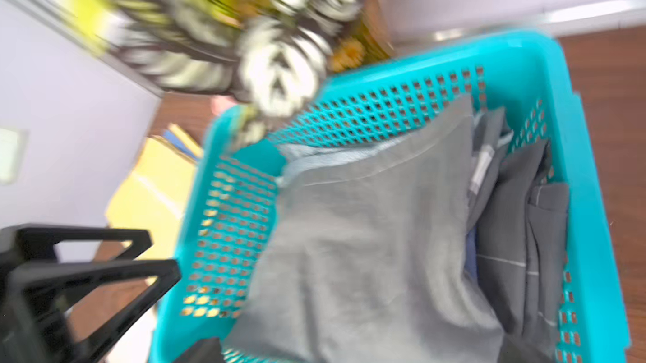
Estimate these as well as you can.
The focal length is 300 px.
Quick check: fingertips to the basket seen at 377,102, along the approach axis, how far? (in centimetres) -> 23.2
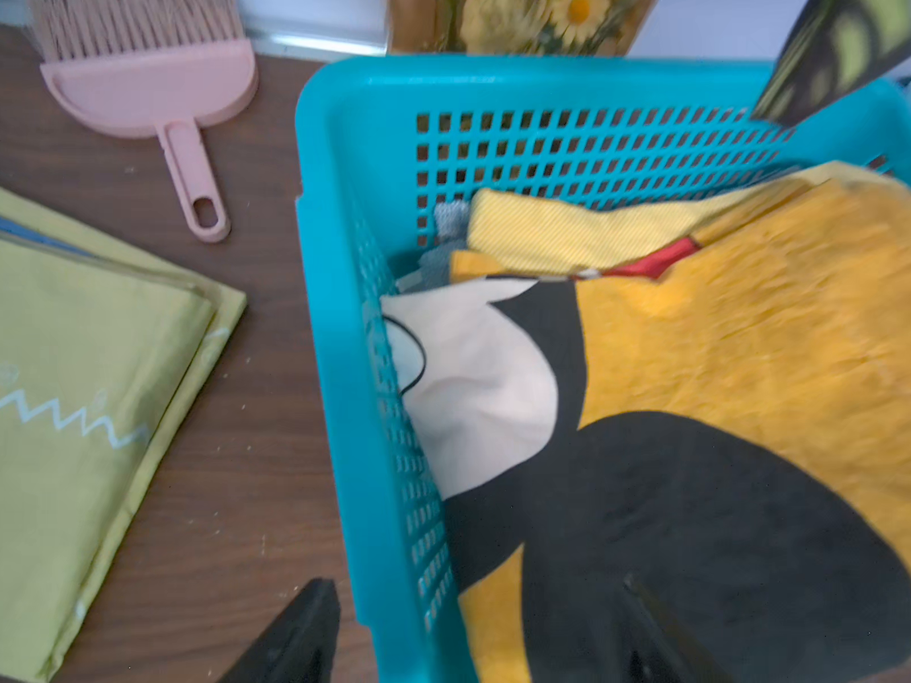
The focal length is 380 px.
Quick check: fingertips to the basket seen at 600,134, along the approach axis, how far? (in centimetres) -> 16.8
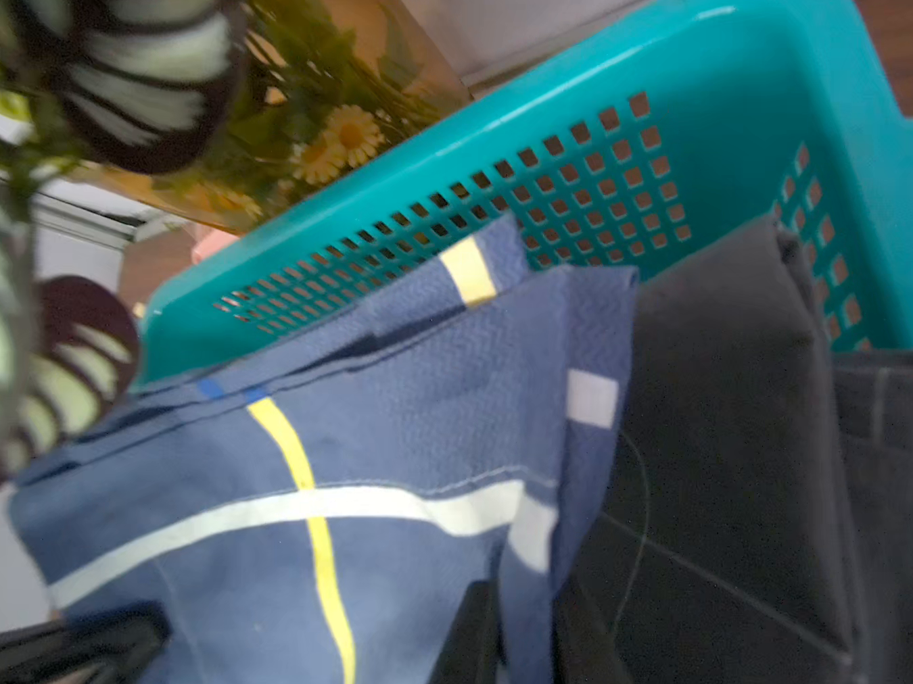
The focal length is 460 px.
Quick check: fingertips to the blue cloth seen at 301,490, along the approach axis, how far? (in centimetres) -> 4.6
